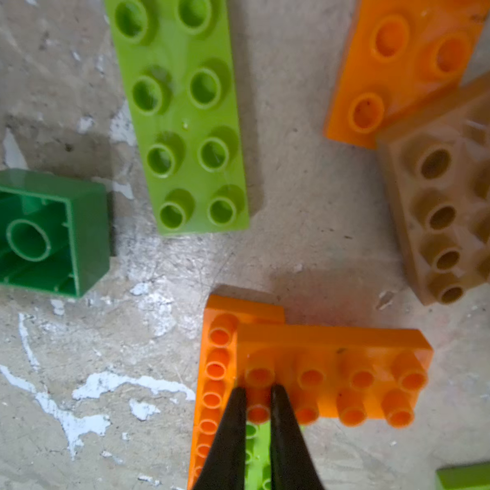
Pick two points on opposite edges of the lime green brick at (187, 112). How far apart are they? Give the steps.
Real size ~ 3.1 cm
Edges: (133, 119), (236, 107)
Size in the image = sqrt((236 - 133)**2 + (119 - 107)**2) = 104 px
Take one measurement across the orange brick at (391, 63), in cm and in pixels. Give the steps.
Real size ~ 3.1 cm
Edges: (345, 51), (458, 82)
Size in the image = sqrt((458 - 345)**2 + (82 - 51)**2) = 117 px
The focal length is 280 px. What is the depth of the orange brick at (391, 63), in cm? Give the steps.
Depth = focal length * real size / size in the image = 280 * 3.1 / 117 = 7.4 cm
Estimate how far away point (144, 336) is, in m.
0.124
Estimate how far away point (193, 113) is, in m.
0.079
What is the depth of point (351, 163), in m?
0.093
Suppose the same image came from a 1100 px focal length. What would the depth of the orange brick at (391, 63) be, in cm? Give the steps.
Depth = focal length * real size / size in the image = 1100 * 3.1 / 117 = 29.1 cm
